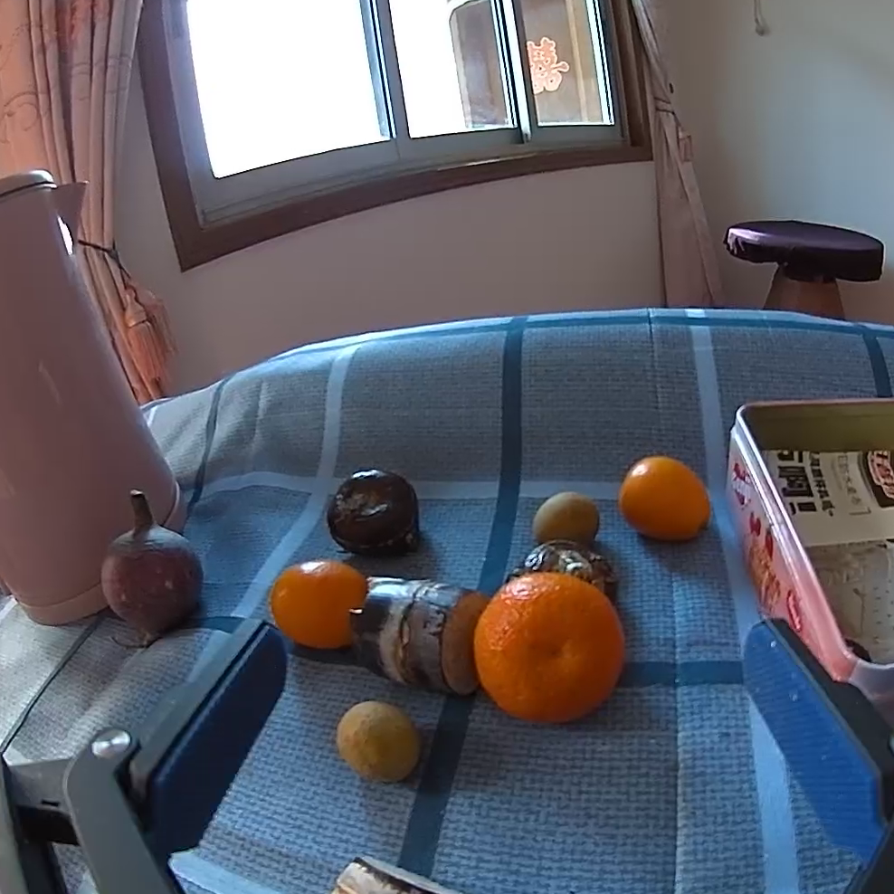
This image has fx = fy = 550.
With the camera turned upside down around its lens axis, which side of the dark mottled fruit @ (375, 506) would the big orange @ (546, 637) be on, left or right?

Left

If the arm must stay on the far side of the dark mottled fruit @ (375, 506) from the big orange @ (546, 637), which side of the dark mottled fruit @ (375, 506) should it be on, right or left?

Left

For the slowest grab of the blue plaid cloth @ (646, 853), should the gripper parked at the right or left edge of the picture be used?

Left

